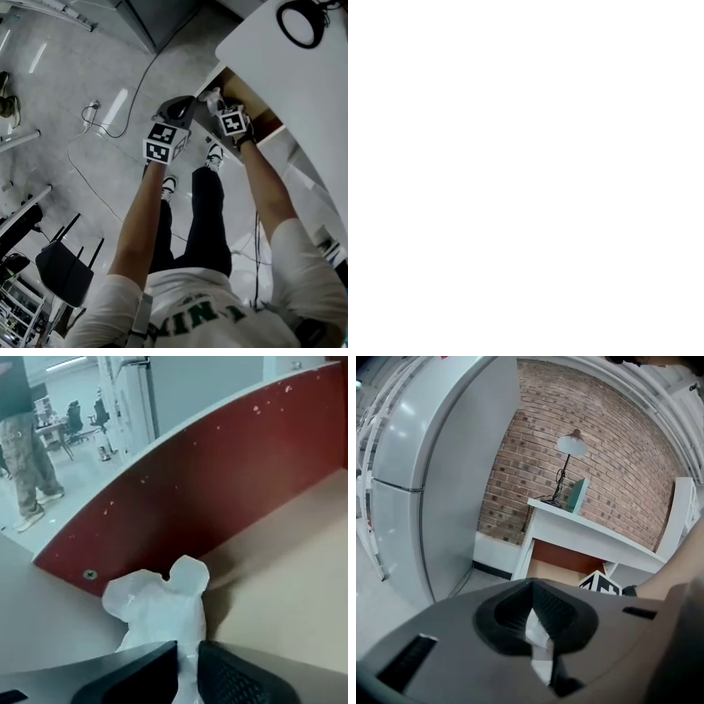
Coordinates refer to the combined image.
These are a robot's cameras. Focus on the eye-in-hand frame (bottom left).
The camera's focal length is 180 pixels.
Question: In terms of distance to the camera, which is greater: the surface at (84, 479) or the surface at (185, 395)?
Answer: the surface at (84, 479)

Question: Give me the range from the camera to the surface at (140, 409).
Answer: 38.1 cm

Question: From this vantage point, how far off is the surface at (150, 401)?
Answer: 37.7 cm

Question: which is deeper the surface at (48, 515) or the surface at (161, 396)
Answer: the surface at (48, 515)

Question: Find the depth of the surface at (174, 410).
Answer: 40.1 cm

Question: Length of the straight line joining the surface at (140, 409) and the surface at (161, 396)?
Answer: 5.7 cm

